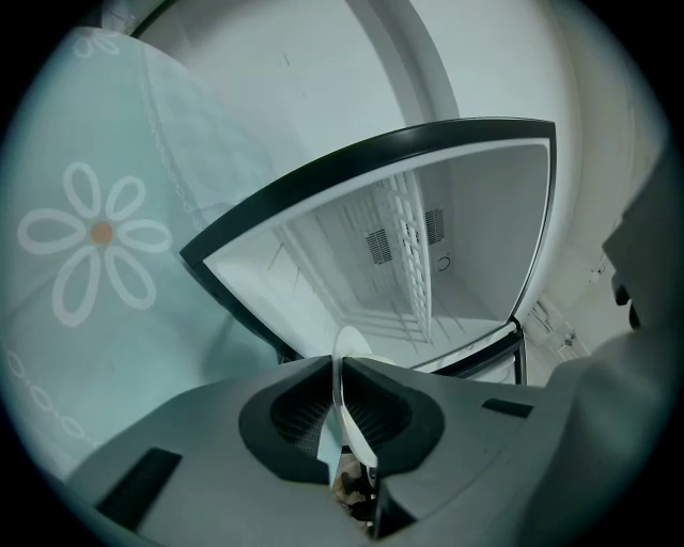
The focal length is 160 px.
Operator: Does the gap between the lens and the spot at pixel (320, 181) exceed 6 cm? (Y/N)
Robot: Y
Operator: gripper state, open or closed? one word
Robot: Closed
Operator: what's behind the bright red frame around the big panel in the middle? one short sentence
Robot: The frame around that panel is dark, nearly black, not bright red.
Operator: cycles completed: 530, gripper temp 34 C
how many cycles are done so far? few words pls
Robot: 530 cycles
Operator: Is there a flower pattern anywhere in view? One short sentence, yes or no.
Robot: Yes, there's a flower pattern on the left side.
